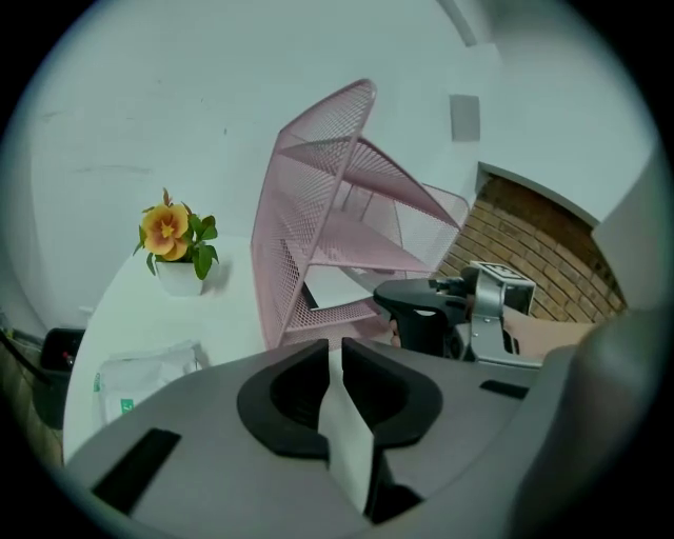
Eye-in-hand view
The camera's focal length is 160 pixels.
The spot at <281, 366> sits 6.6 cm from the camera.
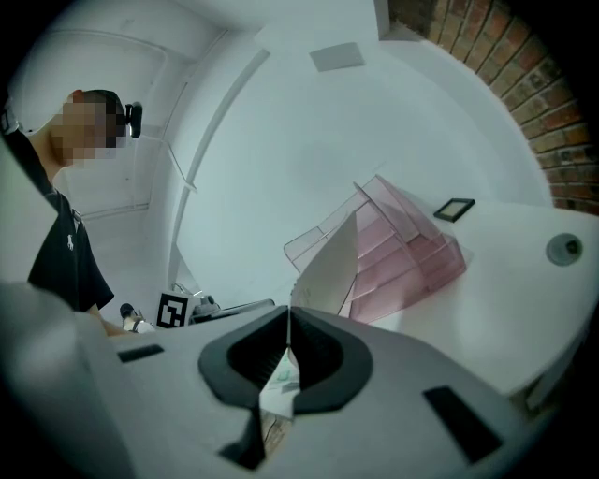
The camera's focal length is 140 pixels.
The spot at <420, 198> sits 43.8 cm from the camera.
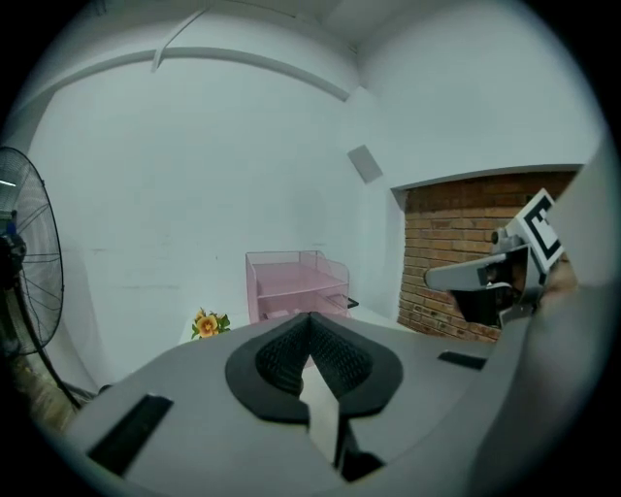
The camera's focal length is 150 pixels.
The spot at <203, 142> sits 44.6 cm from the camera.
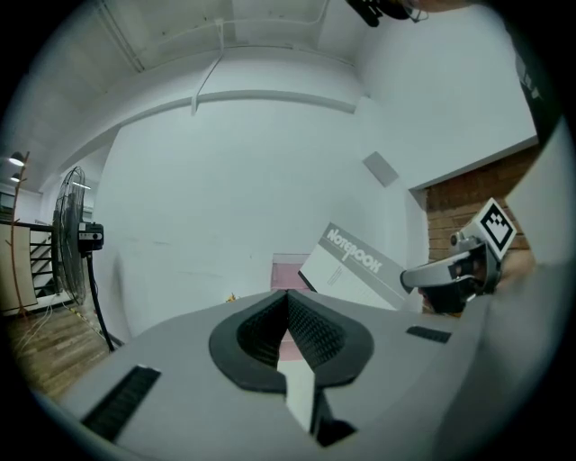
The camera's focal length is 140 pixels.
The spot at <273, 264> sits 61.6 cm from the camera.
